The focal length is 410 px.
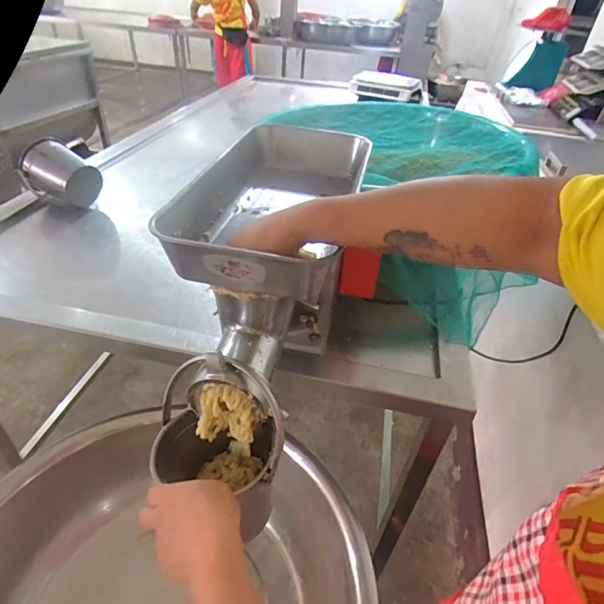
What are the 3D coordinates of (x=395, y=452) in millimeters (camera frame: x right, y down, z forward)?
(340, 546, 1496)

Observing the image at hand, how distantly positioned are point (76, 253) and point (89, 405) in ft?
2.628

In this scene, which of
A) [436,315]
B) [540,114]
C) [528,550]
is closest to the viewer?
[528,550]

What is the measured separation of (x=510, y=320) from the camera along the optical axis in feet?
3.950

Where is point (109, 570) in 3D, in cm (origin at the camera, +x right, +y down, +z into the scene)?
(-34.0, 47.4, 72.7)

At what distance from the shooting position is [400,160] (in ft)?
3.301

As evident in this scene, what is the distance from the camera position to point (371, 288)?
0.681 m

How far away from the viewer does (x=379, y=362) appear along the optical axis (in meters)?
0.679

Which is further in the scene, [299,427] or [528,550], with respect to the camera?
[299,427]

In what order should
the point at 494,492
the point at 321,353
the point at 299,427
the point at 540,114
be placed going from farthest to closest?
the point at 540,114, the point at 299,427, the point at 494,492, the point at 321,353

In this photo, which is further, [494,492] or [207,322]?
[494,492]

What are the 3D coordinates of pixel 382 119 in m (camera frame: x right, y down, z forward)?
(0.229, -0.520, 1.172)

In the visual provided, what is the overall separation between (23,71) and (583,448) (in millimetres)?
2602

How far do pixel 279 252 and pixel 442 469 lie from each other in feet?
4.322

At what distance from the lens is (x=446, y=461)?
1437 millimetres

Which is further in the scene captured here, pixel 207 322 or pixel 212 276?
pixel 207 322

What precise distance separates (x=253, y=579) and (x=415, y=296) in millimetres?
576

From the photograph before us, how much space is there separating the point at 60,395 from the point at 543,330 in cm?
155.0

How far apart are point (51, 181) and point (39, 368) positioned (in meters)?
0.943

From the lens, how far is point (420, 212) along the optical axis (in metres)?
0.346

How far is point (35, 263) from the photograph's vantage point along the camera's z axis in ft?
2.852

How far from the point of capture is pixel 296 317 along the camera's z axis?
56.4 centimetres

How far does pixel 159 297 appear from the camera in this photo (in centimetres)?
79.1
